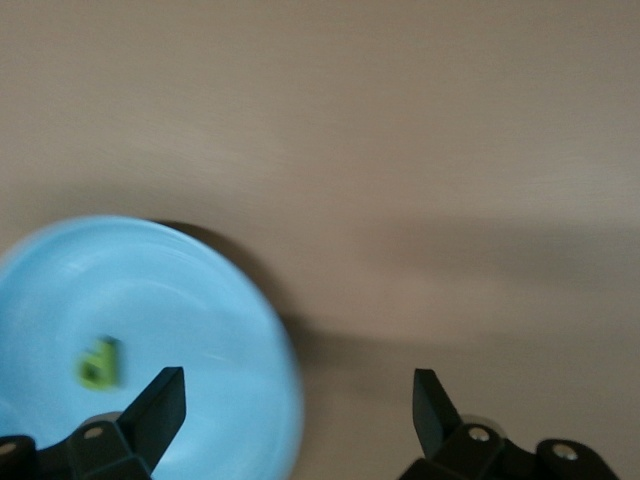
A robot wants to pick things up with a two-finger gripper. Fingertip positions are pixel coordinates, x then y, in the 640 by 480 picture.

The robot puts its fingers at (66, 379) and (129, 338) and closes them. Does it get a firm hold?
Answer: Yes

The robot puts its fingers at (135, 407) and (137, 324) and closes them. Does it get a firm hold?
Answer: No

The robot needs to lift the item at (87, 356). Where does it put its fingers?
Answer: [[100, 320], [102, 403]]

